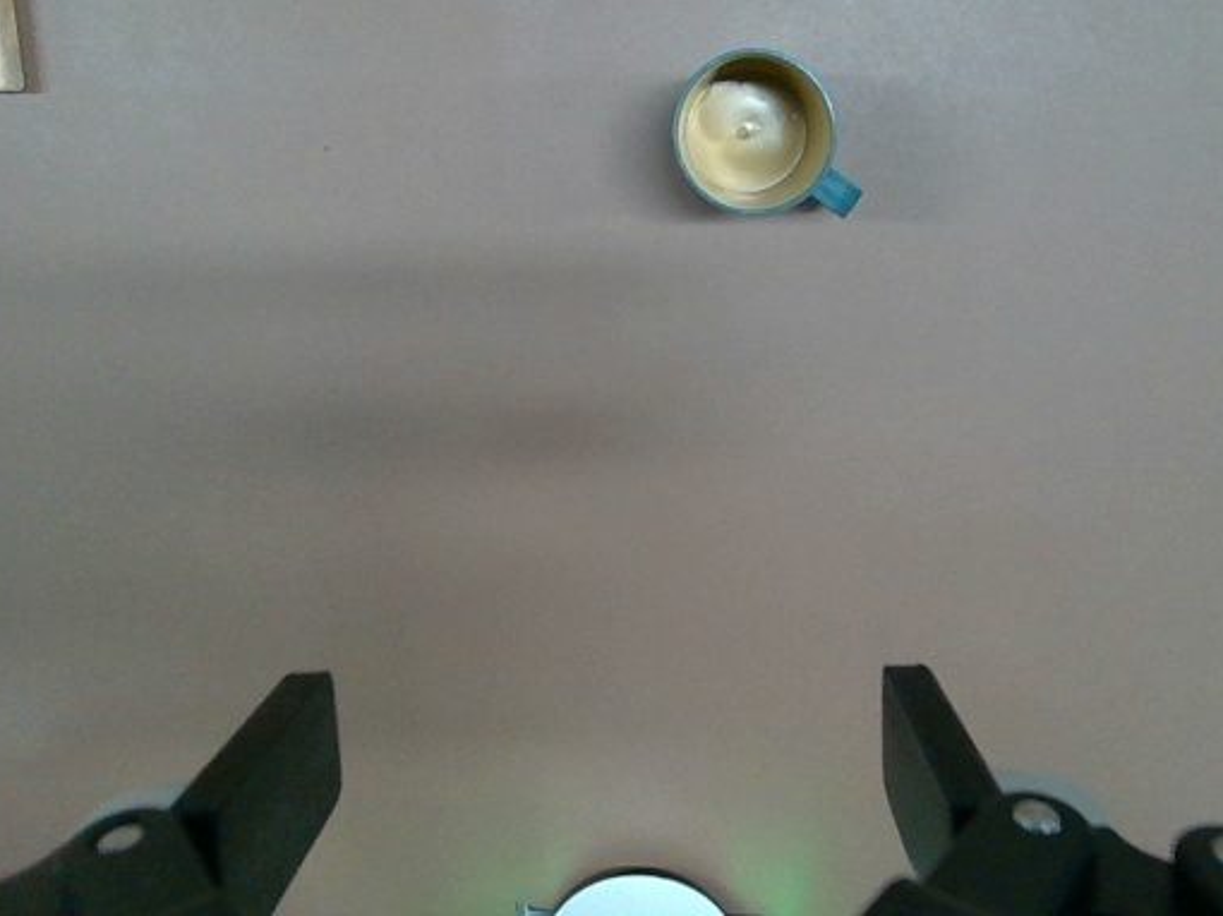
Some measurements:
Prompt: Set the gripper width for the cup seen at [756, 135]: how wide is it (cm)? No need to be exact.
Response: 9 cm.

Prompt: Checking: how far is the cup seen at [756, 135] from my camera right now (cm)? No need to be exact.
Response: 55 cm.

